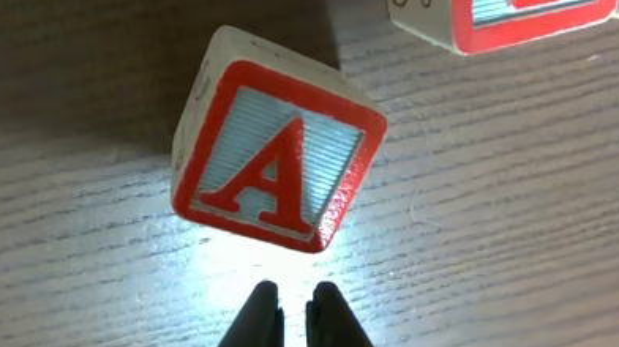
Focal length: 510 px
Quick one: depth of pixel (580, 262)? Answer: 0.153 metres
How far does pixel (343, 332) lie from the point of view of this shot? Answer: 0.077 metres
Work out how far pixel (589, 51) is from the camera's viewpoint. Answer: 0.123 metres
In this picture, how far from the camera is pixel (531, 276)? Answer: 0.151 metres
